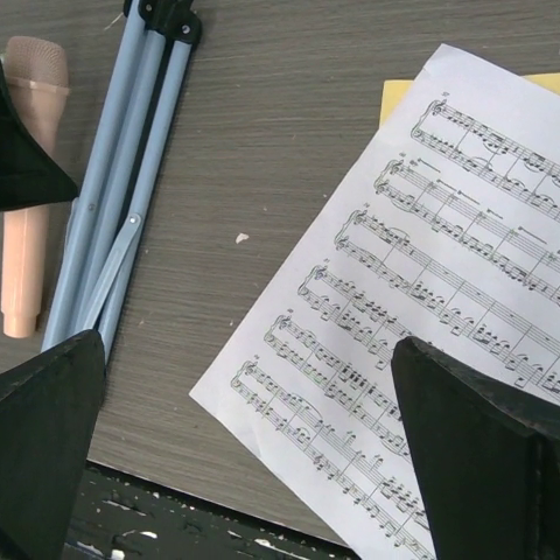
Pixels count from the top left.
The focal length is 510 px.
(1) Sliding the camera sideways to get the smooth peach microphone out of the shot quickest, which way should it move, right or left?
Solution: Right.
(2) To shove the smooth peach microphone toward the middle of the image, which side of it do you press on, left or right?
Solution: Left.
